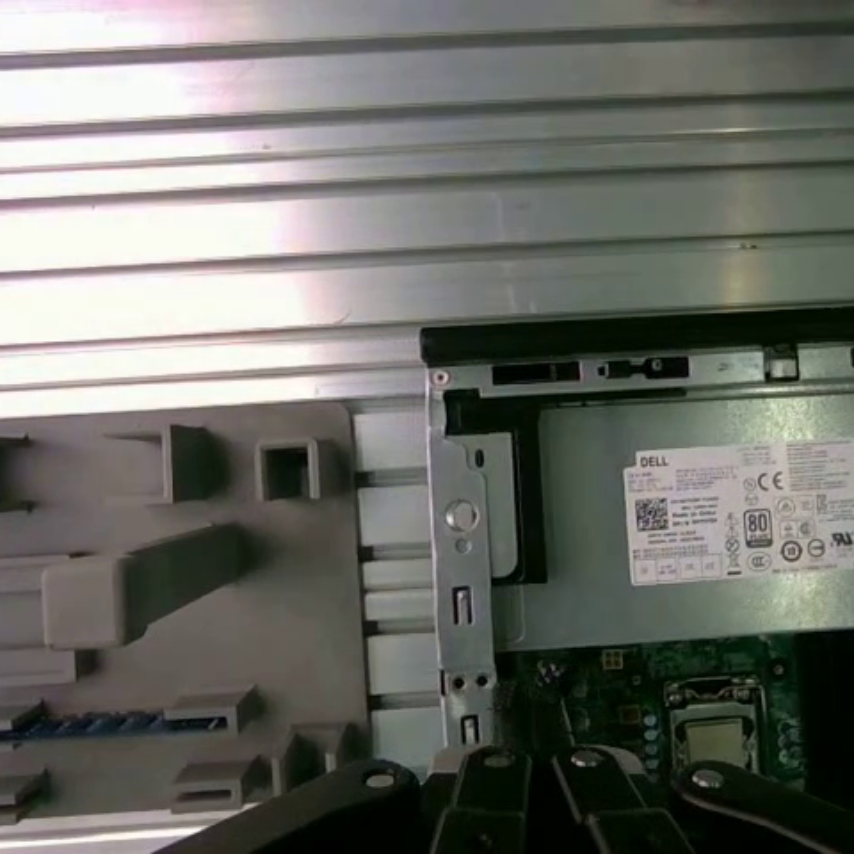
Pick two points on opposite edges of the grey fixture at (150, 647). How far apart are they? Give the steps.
True size ≈ 20.6 cm
Opposite edges: (133, 413), (162, 807)
Size in pixels = √((162 − 133)² + (807 − 413)²) = 395 px
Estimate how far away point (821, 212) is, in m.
0.388
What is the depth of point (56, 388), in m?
0.377
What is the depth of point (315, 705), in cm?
36.8
